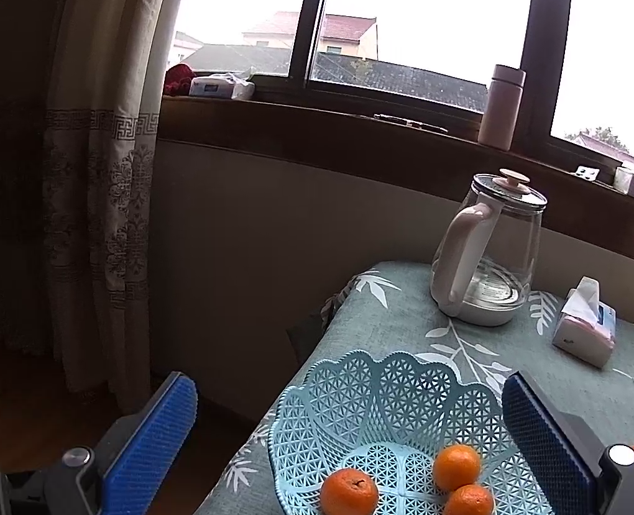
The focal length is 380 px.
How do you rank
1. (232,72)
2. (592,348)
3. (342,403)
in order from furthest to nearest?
(232,72)
(592,348)
(342,403)

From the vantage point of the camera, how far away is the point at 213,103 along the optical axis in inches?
30.84

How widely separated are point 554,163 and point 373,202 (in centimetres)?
41.6

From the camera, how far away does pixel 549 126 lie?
0.690 metres

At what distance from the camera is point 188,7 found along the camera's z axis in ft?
2.873

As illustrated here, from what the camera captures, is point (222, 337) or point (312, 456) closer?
point (312, 456)

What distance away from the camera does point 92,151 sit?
0.780m

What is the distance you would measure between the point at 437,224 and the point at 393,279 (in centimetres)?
19.7

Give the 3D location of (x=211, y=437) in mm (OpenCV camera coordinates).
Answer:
(-321, 528, 1021)

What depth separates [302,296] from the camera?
2.777ft

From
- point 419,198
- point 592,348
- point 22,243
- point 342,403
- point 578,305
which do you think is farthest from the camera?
point 22,243

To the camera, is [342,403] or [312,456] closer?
[312,456]

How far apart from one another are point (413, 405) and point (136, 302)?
30.91 inches

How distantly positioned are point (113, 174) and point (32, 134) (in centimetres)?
44.8

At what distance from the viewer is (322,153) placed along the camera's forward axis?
736mm

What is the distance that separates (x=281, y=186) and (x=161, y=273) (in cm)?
43.7

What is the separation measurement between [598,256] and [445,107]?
0.445 meters

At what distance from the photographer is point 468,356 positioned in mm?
413

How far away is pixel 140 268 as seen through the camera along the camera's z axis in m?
0.867

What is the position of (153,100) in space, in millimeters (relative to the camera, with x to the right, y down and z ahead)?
(-368, -350, 750)

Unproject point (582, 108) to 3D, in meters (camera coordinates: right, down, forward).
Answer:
(0.587, -0.344, 0.661)

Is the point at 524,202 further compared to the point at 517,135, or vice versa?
the point at 517,135

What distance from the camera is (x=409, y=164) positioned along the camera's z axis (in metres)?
0.685
